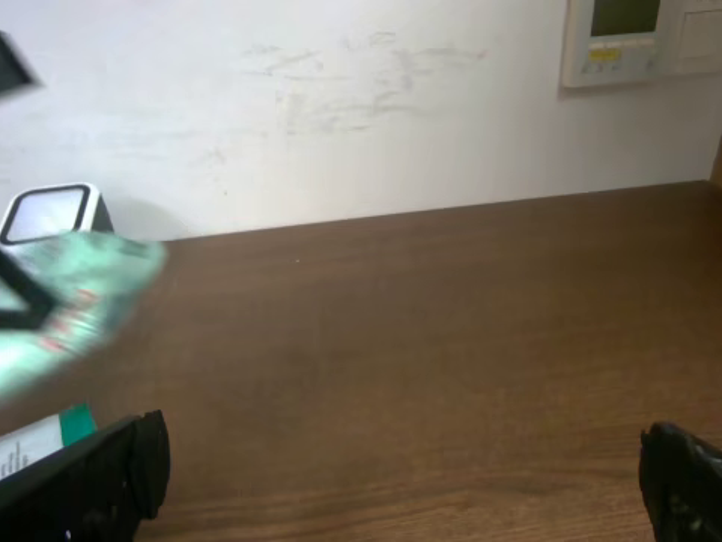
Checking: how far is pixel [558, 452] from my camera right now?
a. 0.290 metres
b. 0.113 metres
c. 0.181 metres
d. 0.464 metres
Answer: a
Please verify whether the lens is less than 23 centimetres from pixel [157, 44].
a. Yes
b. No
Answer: b
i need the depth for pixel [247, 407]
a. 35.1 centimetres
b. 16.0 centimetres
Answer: a
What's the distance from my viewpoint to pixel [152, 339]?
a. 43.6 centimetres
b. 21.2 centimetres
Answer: a
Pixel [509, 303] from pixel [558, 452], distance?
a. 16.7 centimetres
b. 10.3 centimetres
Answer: a
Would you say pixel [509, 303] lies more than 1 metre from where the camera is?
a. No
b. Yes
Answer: a
